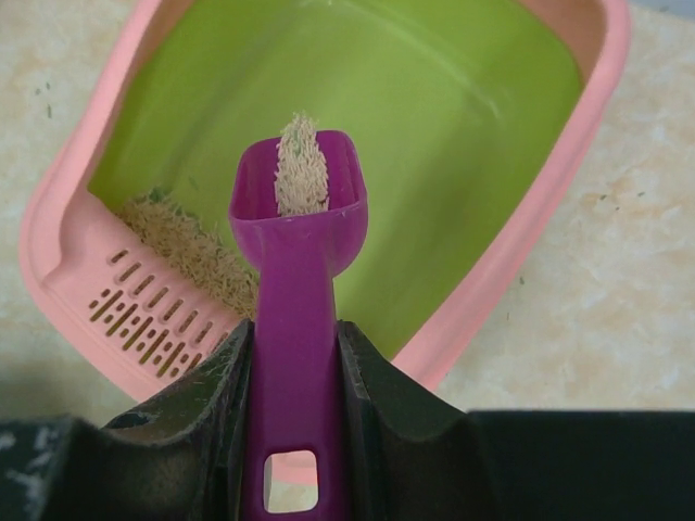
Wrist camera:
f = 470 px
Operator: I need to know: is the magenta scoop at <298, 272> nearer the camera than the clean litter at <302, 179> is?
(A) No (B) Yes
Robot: B
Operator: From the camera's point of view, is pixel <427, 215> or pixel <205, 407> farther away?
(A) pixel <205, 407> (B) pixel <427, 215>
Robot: B
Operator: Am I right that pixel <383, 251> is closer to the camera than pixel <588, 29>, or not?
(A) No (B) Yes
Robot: A
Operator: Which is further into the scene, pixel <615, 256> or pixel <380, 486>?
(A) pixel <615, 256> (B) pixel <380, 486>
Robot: A
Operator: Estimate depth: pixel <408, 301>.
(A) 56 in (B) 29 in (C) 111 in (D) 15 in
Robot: D
